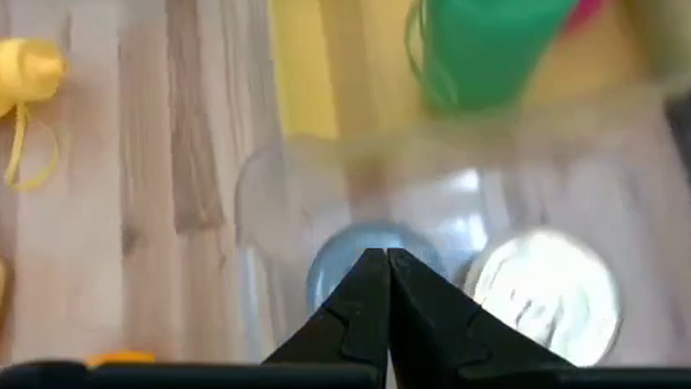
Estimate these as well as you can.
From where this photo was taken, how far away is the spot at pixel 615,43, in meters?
0.341
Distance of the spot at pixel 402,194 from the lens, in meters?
0.338
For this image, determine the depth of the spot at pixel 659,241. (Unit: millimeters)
309
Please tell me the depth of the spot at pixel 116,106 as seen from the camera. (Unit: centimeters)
38.3
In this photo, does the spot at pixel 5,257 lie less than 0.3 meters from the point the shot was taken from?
Nope
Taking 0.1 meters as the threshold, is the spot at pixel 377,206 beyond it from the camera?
Yep
